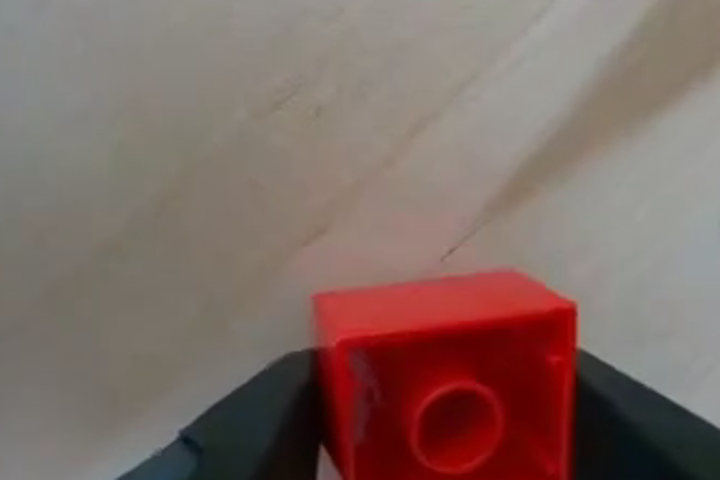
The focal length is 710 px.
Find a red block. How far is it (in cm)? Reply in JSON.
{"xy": [446, 365], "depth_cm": 8.5}
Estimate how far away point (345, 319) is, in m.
0.089
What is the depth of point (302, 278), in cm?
10.5
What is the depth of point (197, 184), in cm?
9.9
